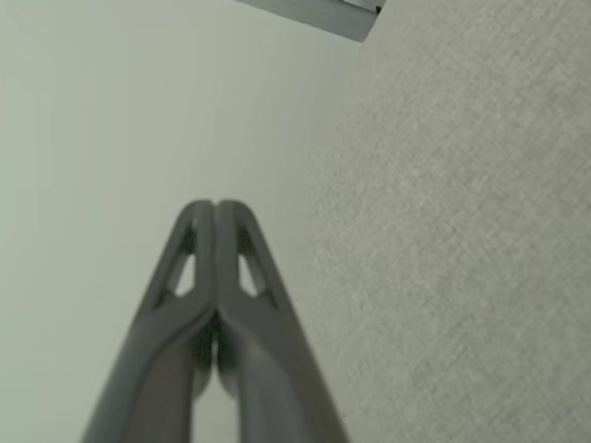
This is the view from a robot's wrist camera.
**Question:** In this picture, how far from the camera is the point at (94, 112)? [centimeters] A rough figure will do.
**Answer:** The point at (94, 112) sits about 72 centimeters away.

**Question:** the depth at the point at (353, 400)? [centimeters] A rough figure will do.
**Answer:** About 27 centimeters from the camera.

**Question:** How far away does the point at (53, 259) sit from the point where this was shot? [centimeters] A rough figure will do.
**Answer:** Looks like 86 centimeters.

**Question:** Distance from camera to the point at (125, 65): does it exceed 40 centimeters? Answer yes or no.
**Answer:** yes

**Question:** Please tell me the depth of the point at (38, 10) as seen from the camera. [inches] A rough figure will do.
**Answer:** I'd estimate 25 inches.

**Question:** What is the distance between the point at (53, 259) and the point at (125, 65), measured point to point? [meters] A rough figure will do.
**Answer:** roughly 0.34 meters

